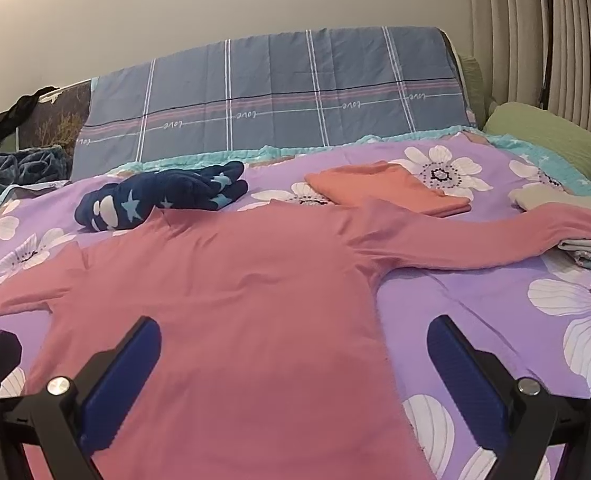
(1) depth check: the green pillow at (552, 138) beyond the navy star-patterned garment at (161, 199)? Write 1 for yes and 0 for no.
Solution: 1
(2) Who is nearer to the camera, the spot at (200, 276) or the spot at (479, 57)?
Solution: the spot at (200, 276)
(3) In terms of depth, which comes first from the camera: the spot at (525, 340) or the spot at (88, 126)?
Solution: the spot at (525, 340)
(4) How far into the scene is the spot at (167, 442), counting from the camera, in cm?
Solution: ~20.7 centimeters
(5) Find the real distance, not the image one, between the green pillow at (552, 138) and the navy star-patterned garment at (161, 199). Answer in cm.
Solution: ~106.8 centimeters
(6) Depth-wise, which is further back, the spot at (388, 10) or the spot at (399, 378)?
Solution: the spot at (388, 10)
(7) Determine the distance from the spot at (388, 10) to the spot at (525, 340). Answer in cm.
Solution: ~144.8 centimeters
